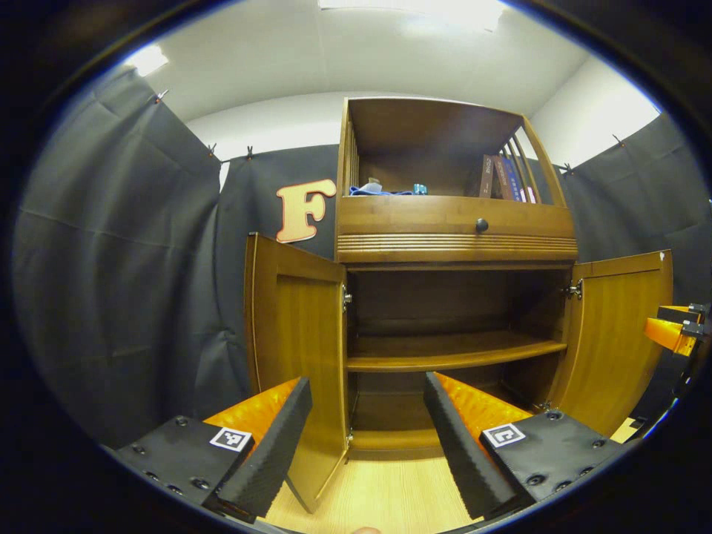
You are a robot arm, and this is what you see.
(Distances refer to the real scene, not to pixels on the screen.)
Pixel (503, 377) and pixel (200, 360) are 1.168 m apart.
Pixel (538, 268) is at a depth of 0.382 m.
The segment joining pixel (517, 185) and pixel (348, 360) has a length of 0.733 m.
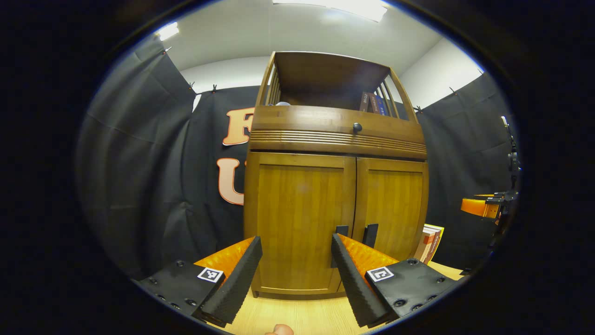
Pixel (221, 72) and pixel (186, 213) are 1.226 m apart.
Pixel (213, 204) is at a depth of 0.649 m.
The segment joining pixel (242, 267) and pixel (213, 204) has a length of 0.692 m.
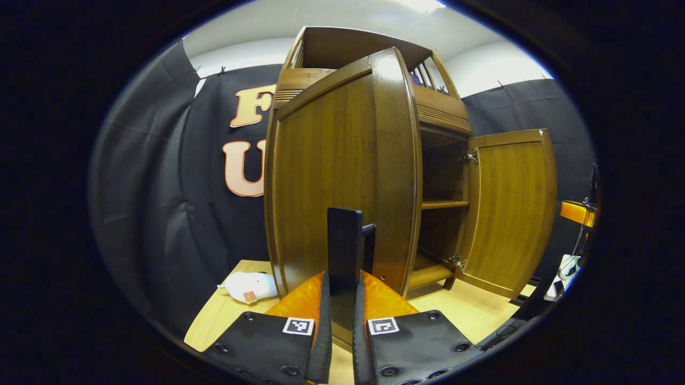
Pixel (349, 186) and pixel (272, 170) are 0.198 m apart.
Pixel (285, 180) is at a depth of 0.281 m.
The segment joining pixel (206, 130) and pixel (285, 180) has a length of 0.802 m.
